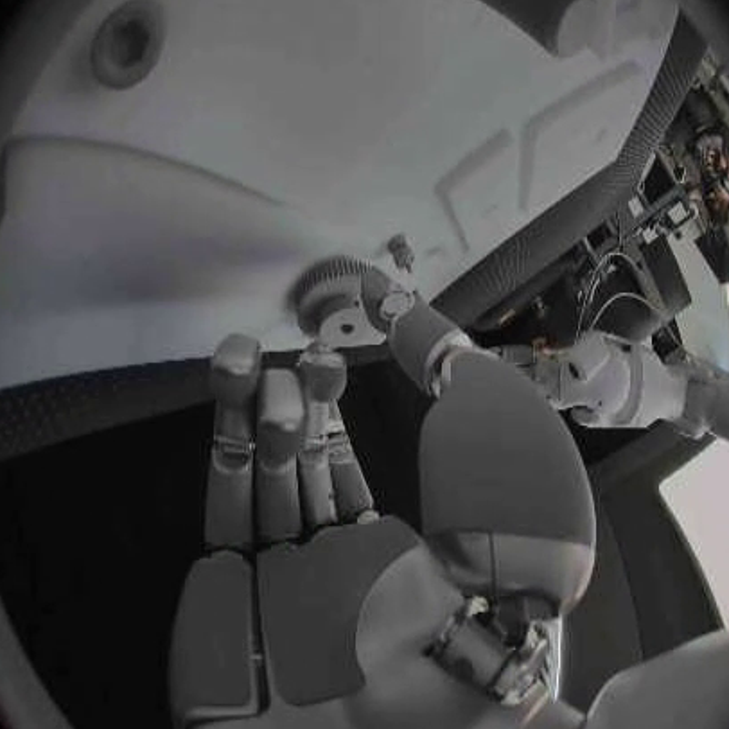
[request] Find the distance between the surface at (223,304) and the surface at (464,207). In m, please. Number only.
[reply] 0.155
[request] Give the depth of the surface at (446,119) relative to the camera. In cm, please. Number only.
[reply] 8.3
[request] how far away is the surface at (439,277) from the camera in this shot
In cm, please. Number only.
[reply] 24.6
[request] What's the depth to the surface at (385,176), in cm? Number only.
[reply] 10.2
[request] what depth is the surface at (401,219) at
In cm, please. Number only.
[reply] 13.7
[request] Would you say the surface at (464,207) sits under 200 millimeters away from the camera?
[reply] yes
